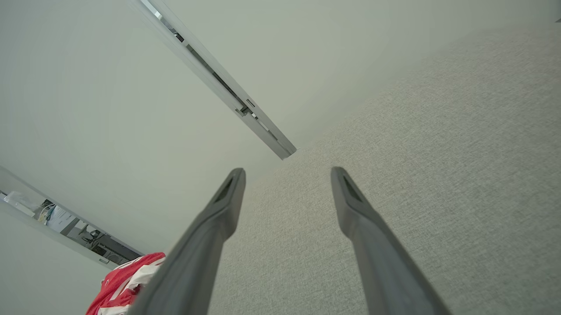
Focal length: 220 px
Relative to the camera, point [509, 73] sits at a depth of 25 cm.
The estimated distance from point [502, 107] to point [414, 53] is 54 cm.
Seen from the camera, of point [402, 205] and point [149, 17] the further one is point [149, 17].
A straight line from point [149, 17] to point [104, 260] would be 94 cm long.
